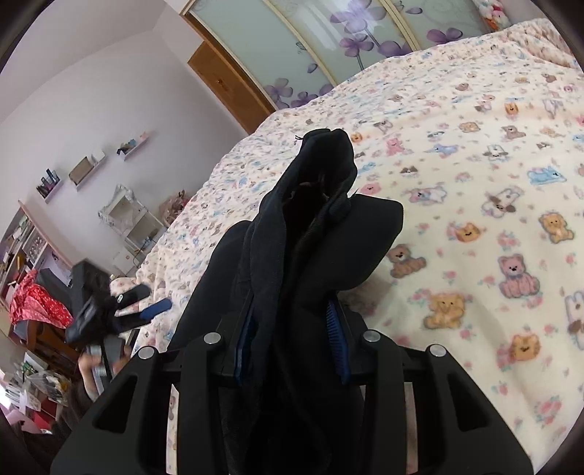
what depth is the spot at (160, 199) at 2.29 m.
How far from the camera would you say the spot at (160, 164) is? 2.30 m.
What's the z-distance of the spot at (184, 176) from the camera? 2.55 m.
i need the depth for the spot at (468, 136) 0.20 m.
